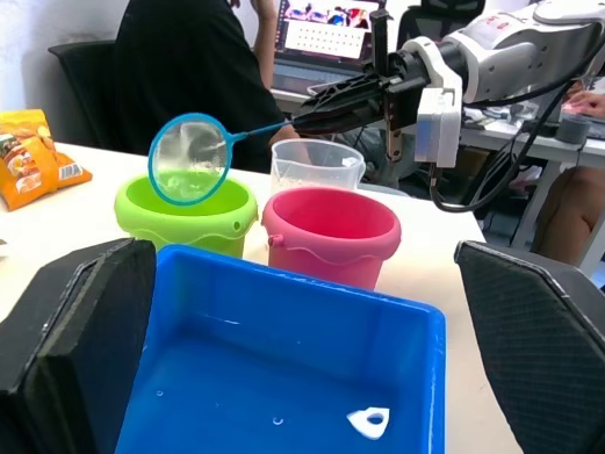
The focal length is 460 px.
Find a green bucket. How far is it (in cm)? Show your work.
Position in the image: (214, 225)
Edge pixels: (116, 207), (254, 220)
Apparent size = √((254 − 116)² + (220 − 207)²) = 139 px
Real size ≈ 10.6 cm
Distance from the camera = focal length × real size ÷ apparent size = 460 × 10.6 ÷ 139 = 35.1 cm
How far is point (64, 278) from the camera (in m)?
0.070
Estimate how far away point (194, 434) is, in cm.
27.2
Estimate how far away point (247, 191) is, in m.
0.385
